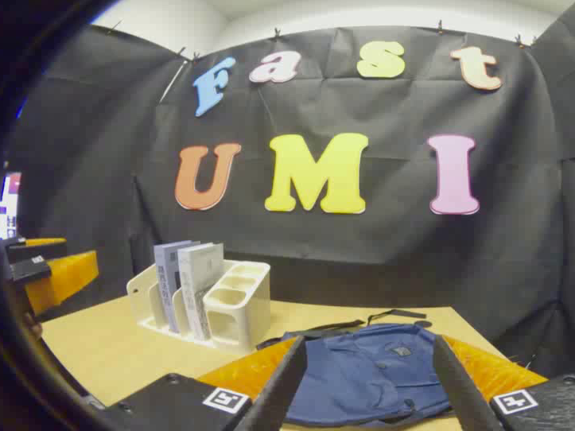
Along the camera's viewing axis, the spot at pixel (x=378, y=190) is 79.4 centimeters out.
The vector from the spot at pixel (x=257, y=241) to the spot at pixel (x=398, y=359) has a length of 65.1 centimeters.
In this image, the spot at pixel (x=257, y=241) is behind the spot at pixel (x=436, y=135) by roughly 18.6 centimeters.
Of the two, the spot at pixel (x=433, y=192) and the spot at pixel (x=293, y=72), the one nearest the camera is the spot at pixel (x=433, y=192).
